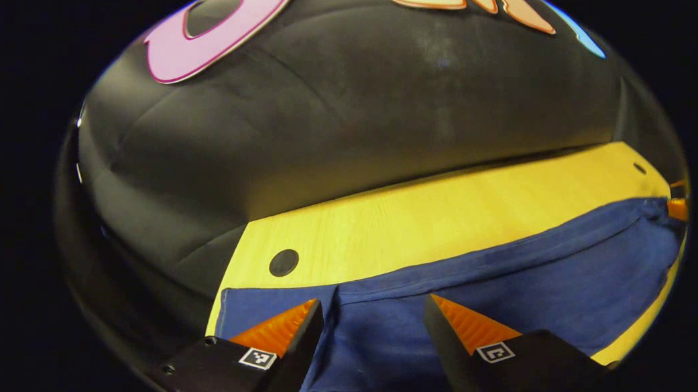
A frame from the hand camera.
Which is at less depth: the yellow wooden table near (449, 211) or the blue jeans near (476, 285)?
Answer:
blue jeans
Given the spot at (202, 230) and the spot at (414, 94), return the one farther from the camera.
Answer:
spot at (202, 230)
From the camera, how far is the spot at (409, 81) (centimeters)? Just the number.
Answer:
21.9
